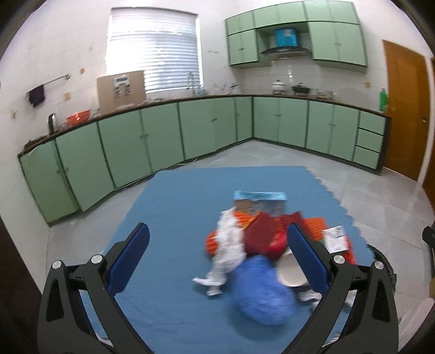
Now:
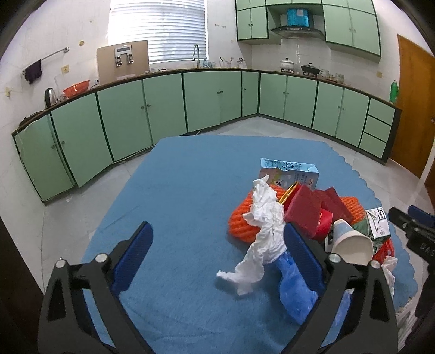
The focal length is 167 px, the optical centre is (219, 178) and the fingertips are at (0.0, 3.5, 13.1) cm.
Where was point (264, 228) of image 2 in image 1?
[221, 246]
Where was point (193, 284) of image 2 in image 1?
[176, 287]
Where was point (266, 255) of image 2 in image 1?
[224, 265]
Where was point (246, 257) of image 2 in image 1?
[213, 267]
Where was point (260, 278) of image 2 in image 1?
[224, 282]
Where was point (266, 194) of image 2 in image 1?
[228, 222]
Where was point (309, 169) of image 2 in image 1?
[278, 197]
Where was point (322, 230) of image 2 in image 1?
[277, 249]
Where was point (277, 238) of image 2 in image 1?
[233, 253]
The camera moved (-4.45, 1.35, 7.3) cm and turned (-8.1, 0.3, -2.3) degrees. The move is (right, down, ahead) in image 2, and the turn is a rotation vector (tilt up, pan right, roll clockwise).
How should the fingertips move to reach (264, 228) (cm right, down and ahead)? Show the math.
Same point in image 1: (221, 246)
Lens distortion: small
Corrected for the turn = (221, 246) rotated by (8.1, -0.3, 2.3) degrees = (218, 220)
Parallax in x = 218 − 264 = -46 px
Pixels from centre = 218 − 219 = -1 px
Depth = (focal length × move right − pixels from centre × move ahead) / parallax = (167 × (-4.45) − (-1) × 7.3) / (-46) = (-743.15 − (-7.3)) / (-46) = -735.85 / (-46) = 16.0 cm
Right of the camera ≈ 4.6 cm
Down from the camera ≈ 5.1 cm
From the fingertips = (right, down, depth) − fingertips = (4.6, 5.1, 16.0) − (0.0, 3.5, 13.1) = (4.6, 1.6, 2.9) cm
Between the fingers? no
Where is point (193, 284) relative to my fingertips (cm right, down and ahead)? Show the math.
Same point in image 1: (176, 287)
Lens distortion: too large to triangulate
Depth ≈ 16.8 cm
Right of the camera ≈ -3.1 cm
Down from the camera ≈ 12.5 cm
From the fingertips = (right, down, depth) − fingertips = (-3.1, 12.5, 16.8) − (0.0, 3.5, 13.1) = (-3.1, 9.0, 3.7) cm
Between the fingers? no
